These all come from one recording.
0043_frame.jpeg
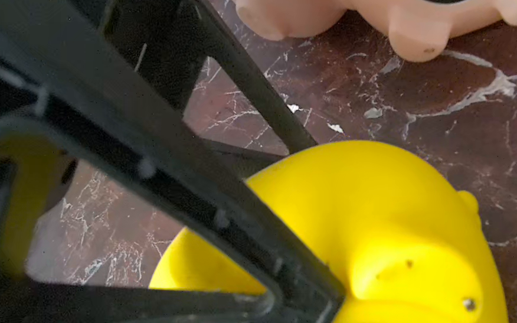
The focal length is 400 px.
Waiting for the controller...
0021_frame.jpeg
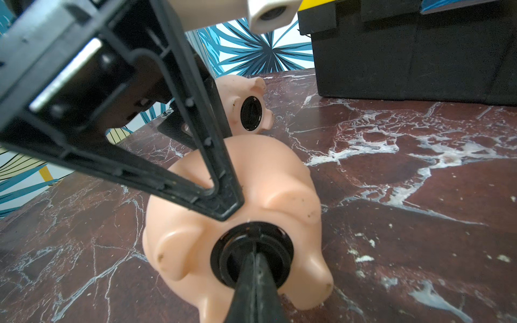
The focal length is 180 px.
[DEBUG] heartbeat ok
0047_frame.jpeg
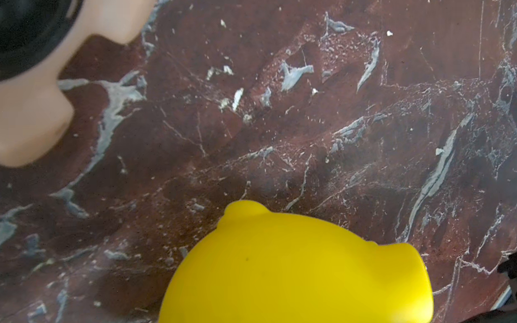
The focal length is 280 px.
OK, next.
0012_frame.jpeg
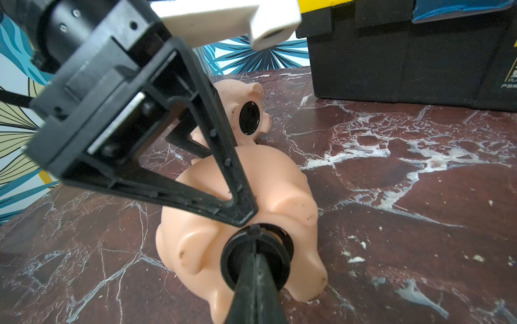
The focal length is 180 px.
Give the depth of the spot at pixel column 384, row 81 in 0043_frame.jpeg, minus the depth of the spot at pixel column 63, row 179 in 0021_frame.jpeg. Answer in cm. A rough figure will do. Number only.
-20
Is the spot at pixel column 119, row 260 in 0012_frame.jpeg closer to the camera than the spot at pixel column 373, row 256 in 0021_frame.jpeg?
No.
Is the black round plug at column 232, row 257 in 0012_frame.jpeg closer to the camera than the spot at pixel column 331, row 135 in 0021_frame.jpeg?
Yes.
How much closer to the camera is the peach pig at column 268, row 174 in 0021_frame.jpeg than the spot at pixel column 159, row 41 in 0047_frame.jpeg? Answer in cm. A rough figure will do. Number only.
4
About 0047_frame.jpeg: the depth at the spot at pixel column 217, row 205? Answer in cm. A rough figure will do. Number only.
16
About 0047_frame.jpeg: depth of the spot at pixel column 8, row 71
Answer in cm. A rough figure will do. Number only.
8
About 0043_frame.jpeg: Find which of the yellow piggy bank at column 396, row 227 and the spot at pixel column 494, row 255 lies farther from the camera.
spot at pixel column 494, row 255
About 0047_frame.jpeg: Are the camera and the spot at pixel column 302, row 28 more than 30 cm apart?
No.
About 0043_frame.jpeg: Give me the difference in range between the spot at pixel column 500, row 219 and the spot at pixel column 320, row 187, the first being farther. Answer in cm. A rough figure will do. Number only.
5
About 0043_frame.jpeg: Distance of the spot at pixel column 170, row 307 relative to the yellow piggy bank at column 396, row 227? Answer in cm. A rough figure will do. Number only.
5
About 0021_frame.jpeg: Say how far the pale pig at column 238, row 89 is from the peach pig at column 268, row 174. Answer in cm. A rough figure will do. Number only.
16
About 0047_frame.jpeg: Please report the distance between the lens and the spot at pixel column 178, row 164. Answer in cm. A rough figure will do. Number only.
15
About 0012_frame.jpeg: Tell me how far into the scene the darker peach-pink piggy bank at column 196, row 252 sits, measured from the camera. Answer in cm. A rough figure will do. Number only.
9
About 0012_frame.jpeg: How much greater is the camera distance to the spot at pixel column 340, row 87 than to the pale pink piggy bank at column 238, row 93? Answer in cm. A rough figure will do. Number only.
5
